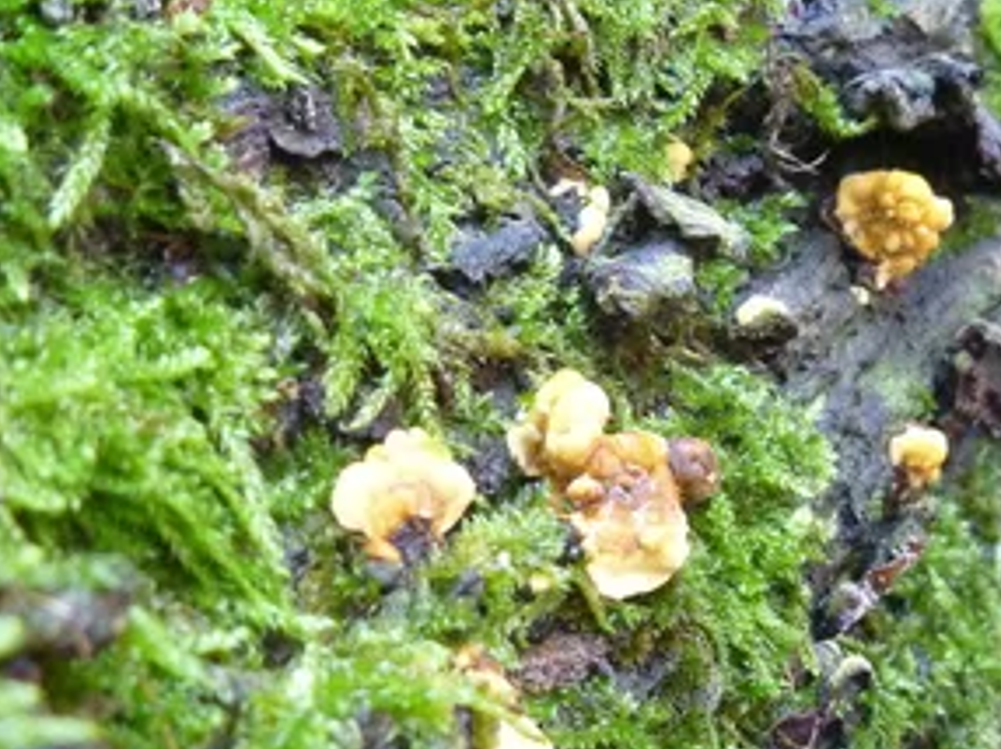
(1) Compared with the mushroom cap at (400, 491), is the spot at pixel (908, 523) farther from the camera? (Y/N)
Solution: Y.
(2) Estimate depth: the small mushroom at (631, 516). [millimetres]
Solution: About 213 millimetres.
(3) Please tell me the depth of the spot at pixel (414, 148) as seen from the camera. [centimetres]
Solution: About 22.2 centimetres.
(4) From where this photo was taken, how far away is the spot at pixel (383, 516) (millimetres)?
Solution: About 205 millimetres.
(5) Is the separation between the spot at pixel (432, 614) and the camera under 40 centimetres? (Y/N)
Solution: Y.
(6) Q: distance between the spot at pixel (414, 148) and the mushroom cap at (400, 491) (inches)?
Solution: About 1.6 inches.
